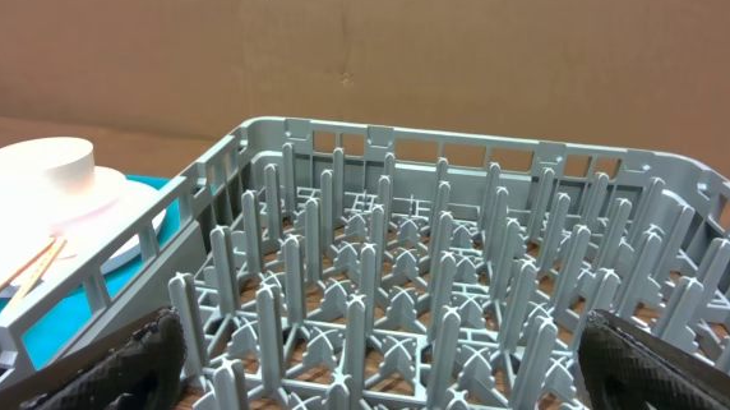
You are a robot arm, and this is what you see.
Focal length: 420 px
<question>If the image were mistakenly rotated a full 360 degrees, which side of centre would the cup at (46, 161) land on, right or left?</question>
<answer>Left.</answer>
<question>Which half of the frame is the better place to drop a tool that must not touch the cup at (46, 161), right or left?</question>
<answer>Right.</answer>
